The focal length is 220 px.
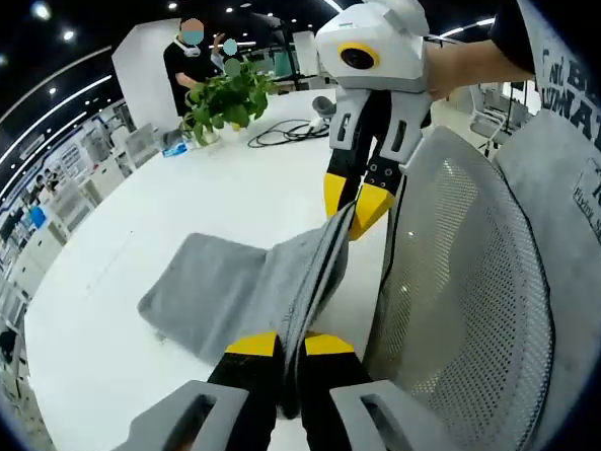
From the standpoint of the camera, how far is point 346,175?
0.568ft

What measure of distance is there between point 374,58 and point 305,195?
332mm

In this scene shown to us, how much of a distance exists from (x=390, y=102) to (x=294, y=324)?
18.9cm

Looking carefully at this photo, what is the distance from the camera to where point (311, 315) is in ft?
0.35

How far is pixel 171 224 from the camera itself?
1.433ft

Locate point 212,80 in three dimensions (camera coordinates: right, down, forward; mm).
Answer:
(-306, -513, 583)

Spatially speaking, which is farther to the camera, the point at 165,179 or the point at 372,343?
the point at 165,179

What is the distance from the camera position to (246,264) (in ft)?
0.99

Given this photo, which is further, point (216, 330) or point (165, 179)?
point (165, 179)

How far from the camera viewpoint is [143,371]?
0.19m

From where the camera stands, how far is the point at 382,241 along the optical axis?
31.5 centimetres

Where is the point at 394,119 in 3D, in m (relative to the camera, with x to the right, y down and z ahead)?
(0.075, -0.085, 0.144)

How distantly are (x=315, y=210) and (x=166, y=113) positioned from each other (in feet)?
9.85

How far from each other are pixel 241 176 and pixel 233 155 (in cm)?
17.6

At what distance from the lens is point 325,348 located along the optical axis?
0.09 meters

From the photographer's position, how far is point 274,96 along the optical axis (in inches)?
61.18

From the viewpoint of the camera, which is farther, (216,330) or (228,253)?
(228,253)

